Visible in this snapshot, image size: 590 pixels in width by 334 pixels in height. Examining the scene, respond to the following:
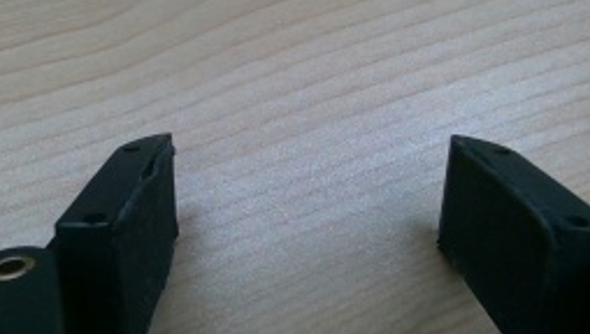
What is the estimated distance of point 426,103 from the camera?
0.417 ft

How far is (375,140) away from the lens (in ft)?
0.398

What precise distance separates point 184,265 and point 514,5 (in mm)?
115

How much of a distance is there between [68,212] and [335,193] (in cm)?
6.2

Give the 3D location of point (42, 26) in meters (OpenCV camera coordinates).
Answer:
(-0.070, -0.039, 0.133)

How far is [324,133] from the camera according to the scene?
12.1cm

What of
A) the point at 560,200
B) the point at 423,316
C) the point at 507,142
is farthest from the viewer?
the point at 507,142

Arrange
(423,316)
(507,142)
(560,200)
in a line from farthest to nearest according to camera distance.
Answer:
1. (507,142)
2. (423,316)
3. (560,200)

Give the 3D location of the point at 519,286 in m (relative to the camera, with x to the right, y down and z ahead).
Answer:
(0.031, 0.017, 0.074)

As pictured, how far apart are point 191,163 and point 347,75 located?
0.046m

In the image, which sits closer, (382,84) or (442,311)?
(442,311)

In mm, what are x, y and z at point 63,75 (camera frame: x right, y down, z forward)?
(-60, -24, 125)

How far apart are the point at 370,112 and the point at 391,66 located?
16 millimetres

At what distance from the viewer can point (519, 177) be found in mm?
78

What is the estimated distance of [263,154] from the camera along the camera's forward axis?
0.386 feet

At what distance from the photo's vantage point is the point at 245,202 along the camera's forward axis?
111 mm

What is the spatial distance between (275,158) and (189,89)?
0.029 m

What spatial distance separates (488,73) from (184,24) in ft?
0.268

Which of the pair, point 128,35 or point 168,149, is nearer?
point 168,149

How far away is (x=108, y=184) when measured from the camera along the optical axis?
2.86 inches

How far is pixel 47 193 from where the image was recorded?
110mm

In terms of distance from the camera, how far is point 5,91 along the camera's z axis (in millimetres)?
122
